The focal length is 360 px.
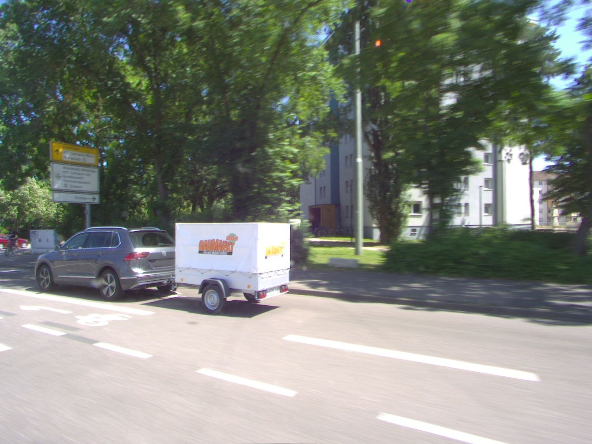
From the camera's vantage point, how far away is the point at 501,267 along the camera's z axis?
10074 millimetres

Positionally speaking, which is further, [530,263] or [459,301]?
[530,263]

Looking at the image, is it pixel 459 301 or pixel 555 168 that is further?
pixel 555 168

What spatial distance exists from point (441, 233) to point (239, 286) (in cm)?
756

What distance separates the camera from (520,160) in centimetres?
4142

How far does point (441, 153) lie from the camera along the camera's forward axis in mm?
10781

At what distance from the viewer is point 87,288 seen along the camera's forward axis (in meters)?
9.68

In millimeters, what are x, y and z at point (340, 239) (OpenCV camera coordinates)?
(4159, 1550, 34350)

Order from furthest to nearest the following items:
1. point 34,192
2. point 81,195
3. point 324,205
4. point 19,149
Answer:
point 34,192 → point 324,205 → point 19,149 → point 81,195

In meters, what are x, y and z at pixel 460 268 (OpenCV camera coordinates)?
(4.67, 1.27, 10.51)

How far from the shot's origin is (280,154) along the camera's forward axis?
1535 centimetres

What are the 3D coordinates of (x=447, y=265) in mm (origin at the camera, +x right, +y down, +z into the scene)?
(4363, 1205, 10712)

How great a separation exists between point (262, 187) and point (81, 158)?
968 cm

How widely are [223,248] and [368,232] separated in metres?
30.4

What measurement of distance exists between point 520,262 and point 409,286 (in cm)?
326

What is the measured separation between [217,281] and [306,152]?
17751 mm

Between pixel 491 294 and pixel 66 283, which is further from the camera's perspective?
pixel 66 283

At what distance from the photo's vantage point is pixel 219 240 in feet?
22.7

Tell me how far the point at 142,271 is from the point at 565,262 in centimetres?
1037

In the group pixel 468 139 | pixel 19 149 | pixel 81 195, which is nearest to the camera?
pixel 468 139

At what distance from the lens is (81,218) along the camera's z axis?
1999 centimetres

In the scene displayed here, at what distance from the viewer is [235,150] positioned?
52.3ft

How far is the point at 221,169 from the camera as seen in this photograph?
1446 cm
